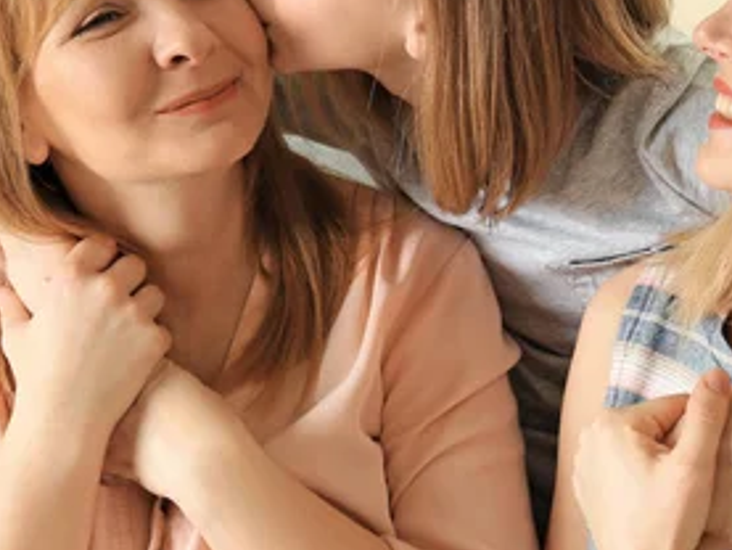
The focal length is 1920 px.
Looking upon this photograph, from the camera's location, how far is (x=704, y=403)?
123 centimetres

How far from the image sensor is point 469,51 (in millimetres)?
1444

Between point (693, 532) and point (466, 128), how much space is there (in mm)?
388

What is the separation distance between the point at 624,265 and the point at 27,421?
1.55 feet

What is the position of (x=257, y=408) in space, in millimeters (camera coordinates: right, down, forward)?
(-82, 101, 1462)

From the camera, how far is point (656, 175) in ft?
4.86

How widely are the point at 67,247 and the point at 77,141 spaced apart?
10 cm

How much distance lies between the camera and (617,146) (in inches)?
59.3

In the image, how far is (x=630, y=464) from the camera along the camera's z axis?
1.24 m

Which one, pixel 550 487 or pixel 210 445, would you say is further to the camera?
pixel 550 487

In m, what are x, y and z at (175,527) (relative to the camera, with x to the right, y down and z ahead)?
(-0.14, 0.18, 1.42)

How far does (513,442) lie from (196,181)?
0.31 meters

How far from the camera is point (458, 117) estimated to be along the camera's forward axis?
146 cm

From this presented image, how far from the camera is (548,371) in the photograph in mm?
1592

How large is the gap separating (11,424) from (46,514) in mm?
76

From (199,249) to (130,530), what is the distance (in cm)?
22

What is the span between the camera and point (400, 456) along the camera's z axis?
4.80ft

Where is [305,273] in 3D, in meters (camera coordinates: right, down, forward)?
(-0.05, 0.00, 1.49)

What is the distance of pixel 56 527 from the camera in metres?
1.35
